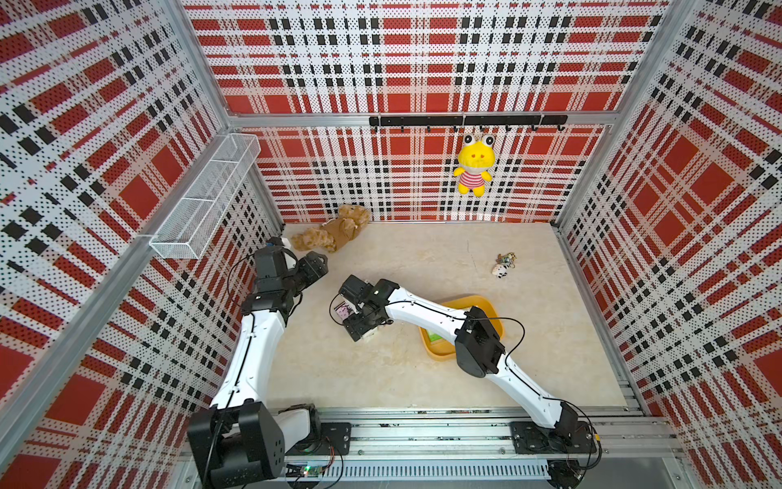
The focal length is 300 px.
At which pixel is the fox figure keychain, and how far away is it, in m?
(510, 258), 1.102 m
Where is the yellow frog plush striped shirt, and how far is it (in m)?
(476, 156), 0.928 m
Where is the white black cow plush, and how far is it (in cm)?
(500, 271), 106.4 cm
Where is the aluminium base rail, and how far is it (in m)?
(468, 445), 0.745 m
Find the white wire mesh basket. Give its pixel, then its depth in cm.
(183, 234), 69.4 cm
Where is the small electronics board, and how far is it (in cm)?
(307, 470), 70.3 cm
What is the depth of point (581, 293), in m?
1.048
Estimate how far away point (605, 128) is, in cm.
95.6
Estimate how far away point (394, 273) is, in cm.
108.7
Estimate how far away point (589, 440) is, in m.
0.744
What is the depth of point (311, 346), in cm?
91.7
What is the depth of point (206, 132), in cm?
84.1
